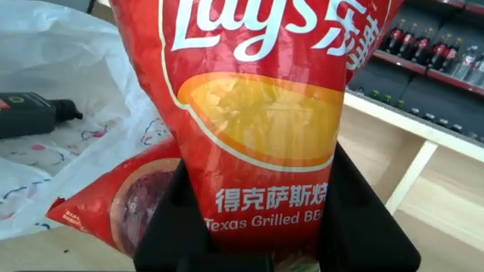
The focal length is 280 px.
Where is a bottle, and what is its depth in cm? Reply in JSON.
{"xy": [405, 49], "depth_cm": 209.4}
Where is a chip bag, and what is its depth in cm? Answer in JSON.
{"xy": [250, 49], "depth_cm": 6.6}
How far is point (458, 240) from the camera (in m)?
0.507
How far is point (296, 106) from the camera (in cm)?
6.8
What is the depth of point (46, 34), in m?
0.344
